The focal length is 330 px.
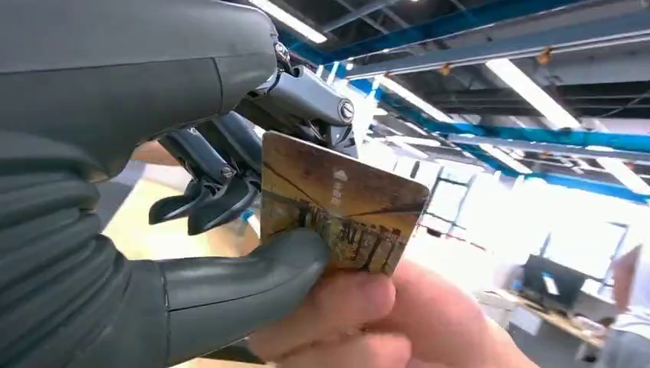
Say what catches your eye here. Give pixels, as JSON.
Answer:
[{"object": "card", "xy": [336, 203]}]

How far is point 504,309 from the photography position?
47.3 cm
